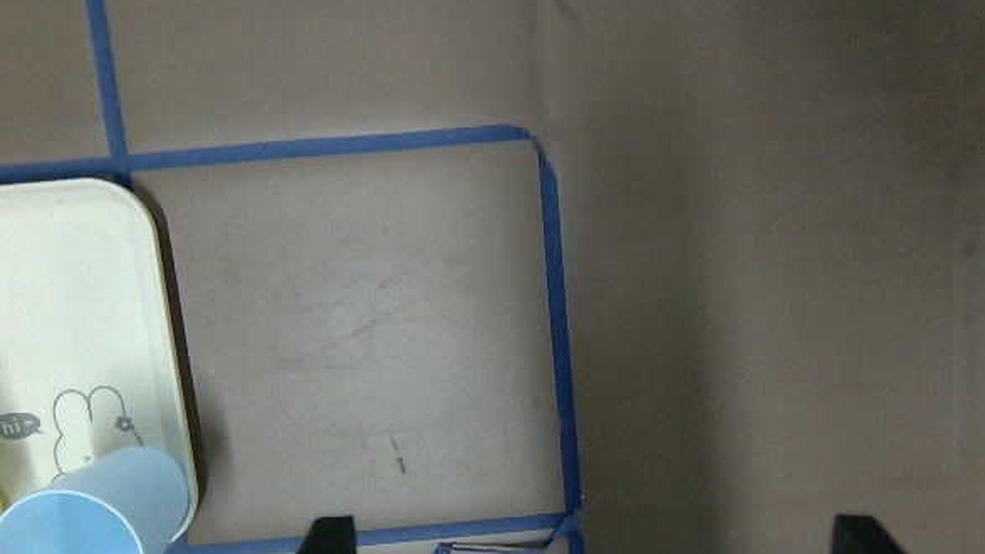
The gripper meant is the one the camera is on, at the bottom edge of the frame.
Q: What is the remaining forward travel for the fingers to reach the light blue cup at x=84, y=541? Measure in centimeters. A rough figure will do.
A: 26
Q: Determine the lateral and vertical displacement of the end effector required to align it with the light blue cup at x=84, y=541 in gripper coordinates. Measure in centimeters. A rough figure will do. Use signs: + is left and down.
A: (+27, +14)
